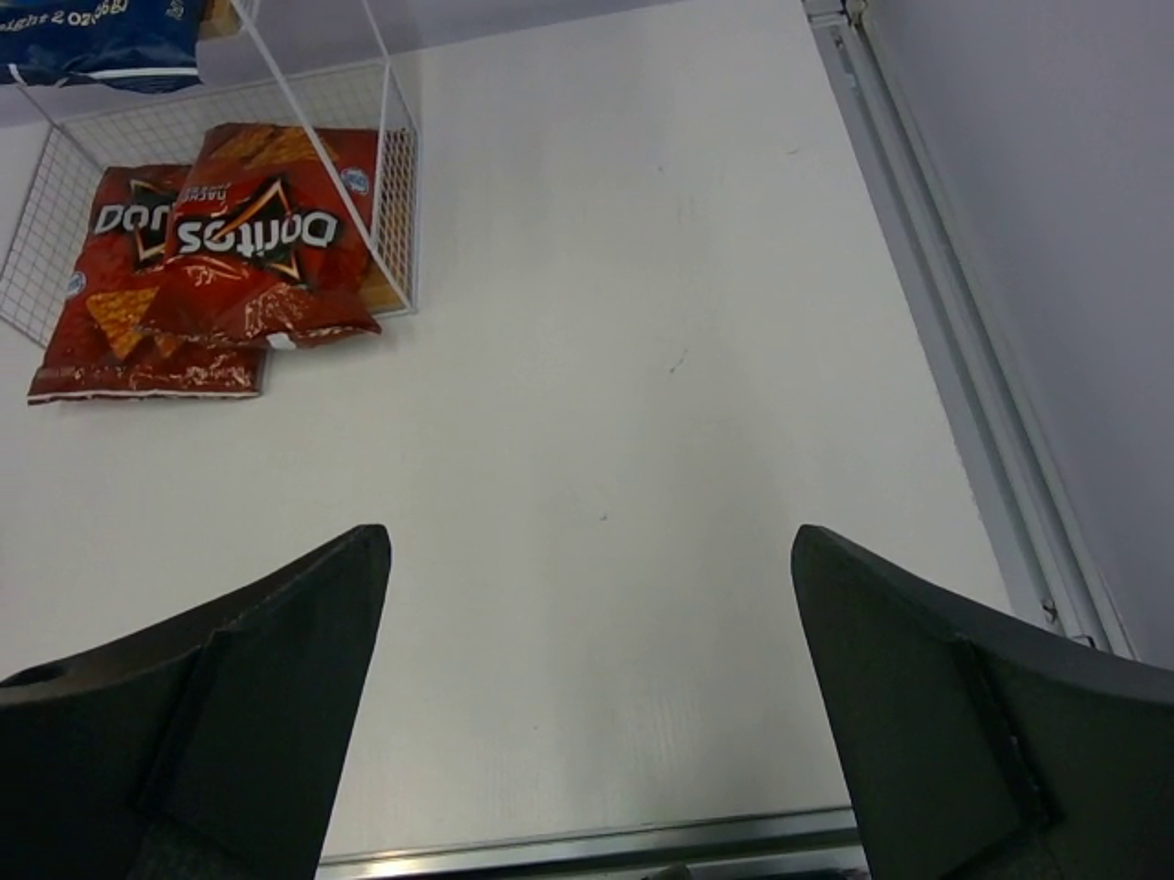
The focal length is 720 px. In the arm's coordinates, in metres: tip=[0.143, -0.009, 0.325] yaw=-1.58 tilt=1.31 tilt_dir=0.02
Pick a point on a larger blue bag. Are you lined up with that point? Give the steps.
Larger blue bag: at (123, 44)
Spot straight below the gripper: (661, 700)
Error right in the picture ≈ -0.211 m
Error up in the picture ≈ 0.252 m
Picture right, in the arm's axes = (cos(yaw), sin(yaw)) = (cos(-1.58), sin(-1.58)) = (-0.009, -1.000)
Picture up, in the arm's axes = (-sin(yaw), cos(yaw)) = (1.000, -0.009)
Move = error right × picture right + error up × picture up = -0.211 × (-0.009, -1.000) + 0.252 × (1.000, -0.009) = (0.254, 0.209) m
Goal = tip + move = (0.143, -0.009) + (0.254, 0.209) = (0.397, 0.200) m
Distance to move = √(0.254² + 0.209²) = 0.329 m
Lined up (within 0.02 m)? 0.329 ≥ 0.02, so no
